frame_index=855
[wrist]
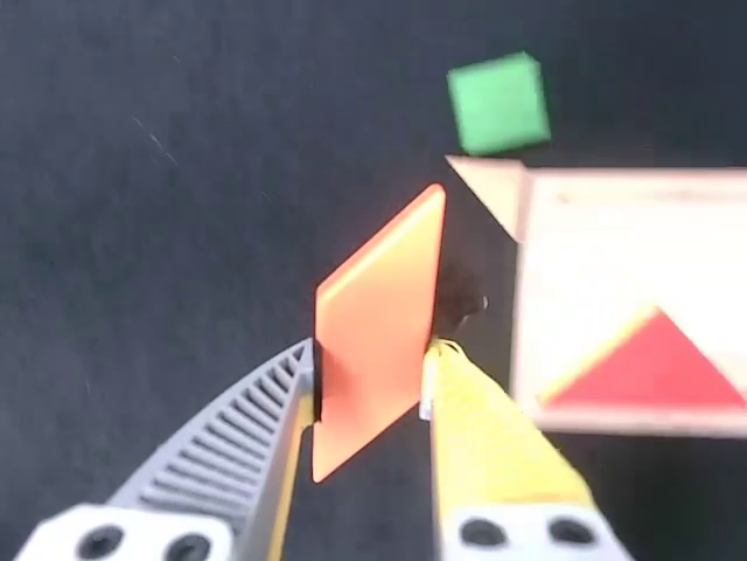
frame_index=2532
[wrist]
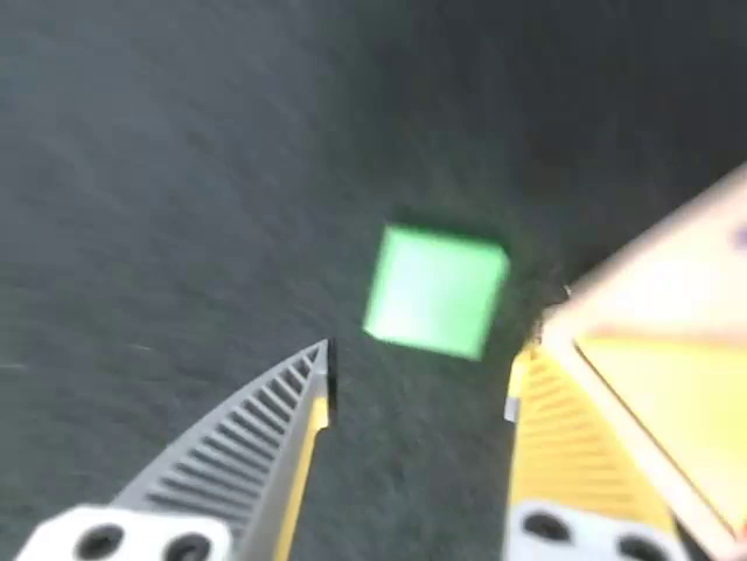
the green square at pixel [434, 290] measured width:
3.8 centimetres
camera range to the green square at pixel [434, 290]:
16.2 centimetres
